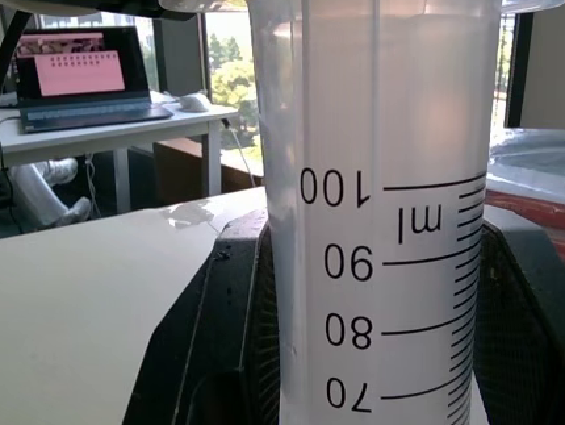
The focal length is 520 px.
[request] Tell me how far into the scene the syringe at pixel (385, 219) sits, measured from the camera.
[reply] 69 mm
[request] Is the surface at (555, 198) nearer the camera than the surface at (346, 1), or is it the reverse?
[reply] The surface at (346, 1)
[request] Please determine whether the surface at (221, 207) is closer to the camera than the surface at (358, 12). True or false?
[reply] False
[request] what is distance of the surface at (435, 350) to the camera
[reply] 75 mm
